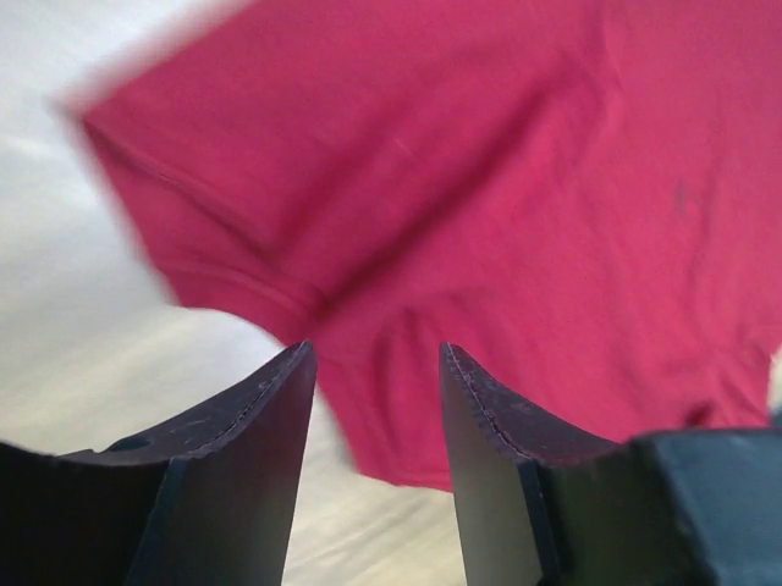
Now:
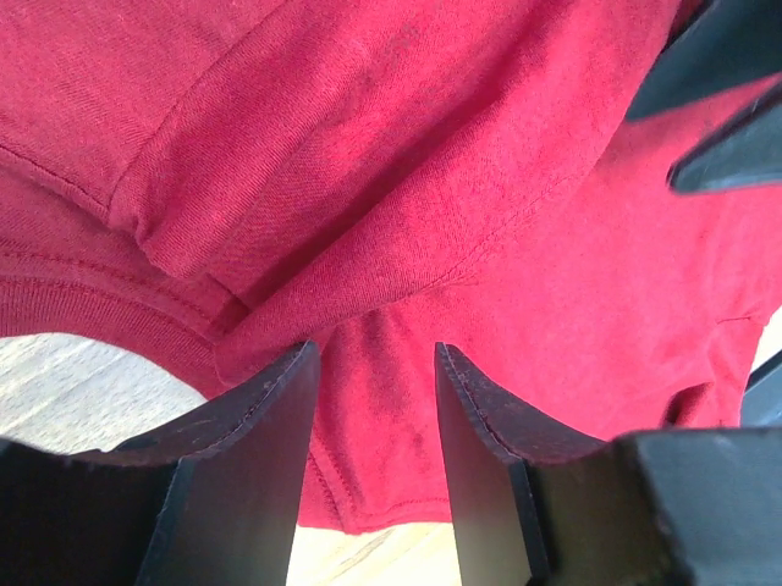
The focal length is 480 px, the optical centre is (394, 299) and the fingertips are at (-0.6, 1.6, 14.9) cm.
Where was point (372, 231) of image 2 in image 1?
[408, 255]
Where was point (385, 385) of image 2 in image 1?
[420, 367]
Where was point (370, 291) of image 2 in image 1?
[409, 296]
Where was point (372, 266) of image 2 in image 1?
[409, 279]
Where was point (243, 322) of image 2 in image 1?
[328, 313]
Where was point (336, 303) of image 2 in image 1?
[386, 303]
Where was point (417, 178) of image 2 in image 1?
[435, 220]
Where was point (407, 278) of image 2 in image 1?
[435, 290]
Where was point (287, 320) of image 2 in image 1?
[355, 312]
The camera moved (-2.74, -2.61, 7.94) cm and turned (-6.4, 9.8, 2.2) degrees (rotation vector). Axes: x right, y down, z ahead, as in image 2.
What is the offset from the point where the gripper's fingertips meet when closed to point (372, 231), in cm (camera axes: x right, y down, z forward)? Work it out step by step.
In image 1: (408, 255)
Lens distortion: small
Without the rotation = (408, 255) rotated by (6.4, -9.8, -2.2) degrees = (322, 200)
Parallax in x = 322 - 372 = -50 px
Pixels from centre = 322 - 394 = -72 px
Depth = (focal length × move right - pixels from centre × move ahead) / parallax = (480 × (-2.74) - (-72) × 7.94) / (-50) = (-1315.2 - (-571.68)) / (-50) = -743.52 / (-50) = 14.9 cm
Right of the camera = (x - centre x) × depth / focal length = (372 - 394) × 14.9 / 480 = -0.7 cm
Down from the camera = (y - centre y) × depth / focal length = (231 - 299) × 14.9 / 480 = -2.1 cm
From the fingertips = (right, down, depth) - fingertips = (-0.7, -2.1, 14.9) - (-0.6, 1.6, 14.9) = (-0.1, -3.7, 0.0) cm
Between the fingers? no
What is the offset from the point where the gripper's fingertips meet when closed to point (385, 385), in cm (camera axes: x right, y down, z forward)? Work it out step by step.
In image 1: (420, 367)
Lens distortion: small
Without the rotation = (420, 367) rotated by (6.4, -9.8, -2.2) degrees = (339, 314)
Parallax in y = 314 - 385 = -71 px
Pixels from centre = 314 - 299 = 15 px
Depth = (focal length × move down - pixels from centre × move ahead) / parallax = (480 × (-2.61) - 15 × 7.94) / (-71) = (-1252.8 - 119.1) / (-71) = -1371.9 / (-71) = 19.3 cm
Right of the camera = (x - centre x) × depth / focal length = (385 - 394) × 19.3 / 480 = -0.4 cm
Down from the camera = (y - centre y) × depth / focal length = (385 - 299) × 19.3 / 480 = 3.5 cm
From the fingertips = (right, down, depth) - fingertips = (-0.4, 3.5, 19.3) - (-0.6, 1.6, 14.9) = (0.2, 1.9, 4.4) cm
Between the fingers? no
